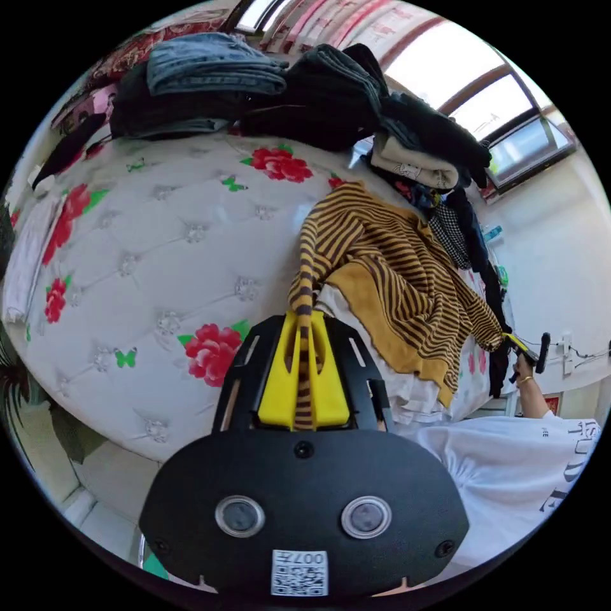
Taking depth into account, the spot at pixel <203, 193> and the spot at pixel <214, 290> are 19.3 cm apart.
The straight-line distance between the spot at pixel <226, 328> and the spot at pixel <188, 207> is 21.8 cm.
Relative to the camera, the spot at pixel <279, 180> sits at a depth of 31.9 cm.
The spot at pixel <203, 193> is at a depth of 24.9 cm.
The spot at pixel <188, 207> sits 23.4 cm from the camera.
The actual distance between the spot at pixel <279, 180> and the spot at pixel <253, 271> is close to 22.6 cm.
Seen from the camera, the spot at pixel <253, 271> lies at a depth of 25.6 cm.
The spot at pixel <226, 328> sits 22.4 cm from the camera.
